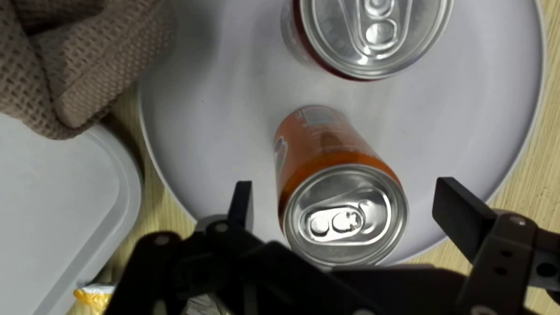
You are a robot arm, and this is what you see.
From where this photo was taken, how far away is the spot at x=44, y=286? 10.5in
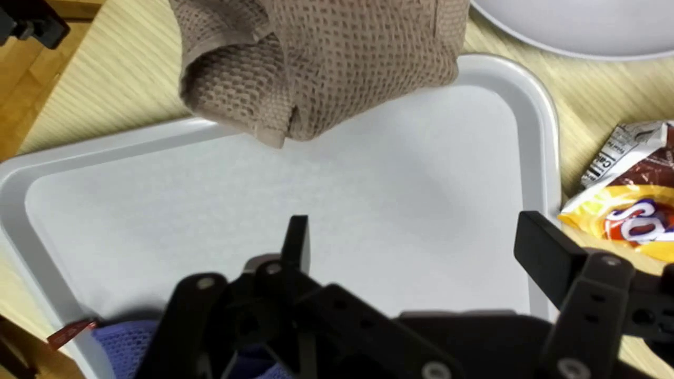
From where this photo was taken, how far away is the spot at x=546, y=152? 9.5in
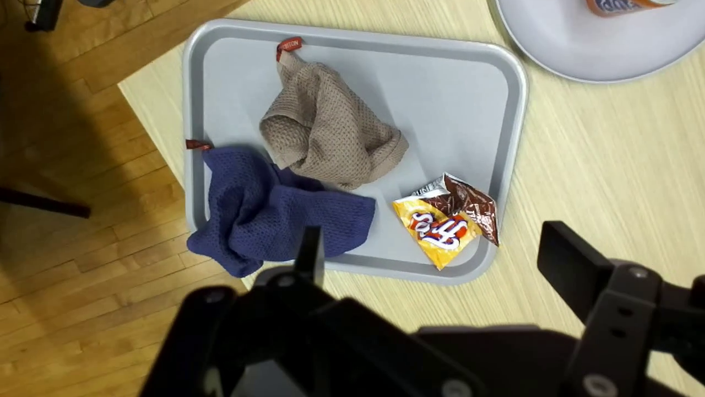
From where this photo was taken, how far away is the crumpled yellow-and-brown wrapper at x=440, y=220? 18.8in
